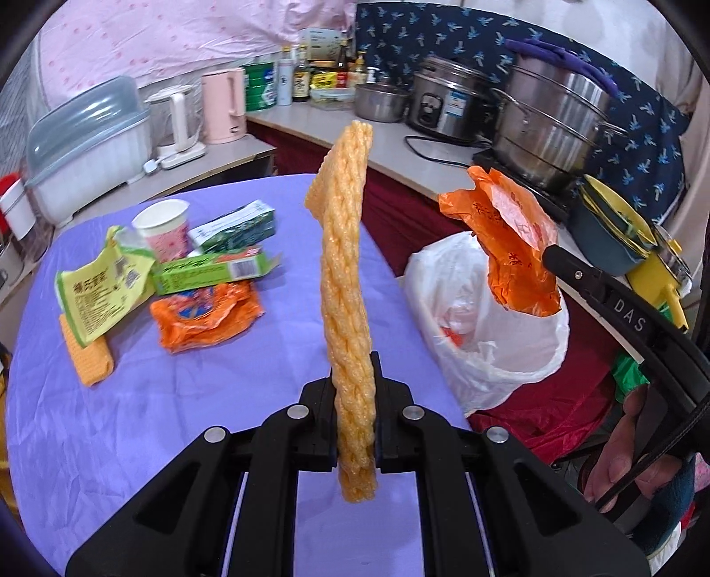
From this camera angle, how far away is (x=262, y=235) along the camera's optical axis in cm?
37.1

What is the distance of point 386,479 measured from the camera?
0.206 m

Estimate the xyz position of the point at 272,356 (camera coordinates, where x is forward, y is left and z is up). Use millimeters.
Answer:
(272, 88, -71)

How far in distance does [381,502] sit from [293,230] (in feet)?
1.226

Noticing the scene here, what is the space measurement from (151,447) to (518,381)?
396mm

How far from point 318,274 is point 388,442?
30.0cm

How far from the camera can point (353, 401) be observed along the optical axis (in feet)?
0.249

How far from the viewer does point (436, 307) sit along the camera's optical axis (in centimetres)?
49.7

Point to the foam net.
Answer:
[346,284]

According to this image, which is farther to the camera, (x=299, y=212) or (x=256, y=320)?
(x=299, y=212)

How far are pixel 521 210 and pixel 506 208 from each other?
0.014 m

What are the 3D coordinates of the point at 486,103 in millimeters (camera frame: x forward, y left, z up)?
(612, -389, 554)

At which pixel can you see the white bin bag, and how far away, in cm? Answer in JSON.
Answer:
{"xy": [488, 320], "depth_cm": 48.2}

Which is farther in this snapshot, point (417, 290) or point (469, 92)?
point (469, 92)

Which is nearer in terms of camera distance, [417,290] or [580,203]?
[417,290]

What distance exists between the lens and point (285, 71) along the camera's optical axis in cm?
72.7

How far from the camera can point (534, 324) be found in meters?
0.384

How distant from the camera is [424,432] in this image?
65 mm

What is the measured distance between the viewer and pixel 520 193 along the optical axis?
0.185 metres
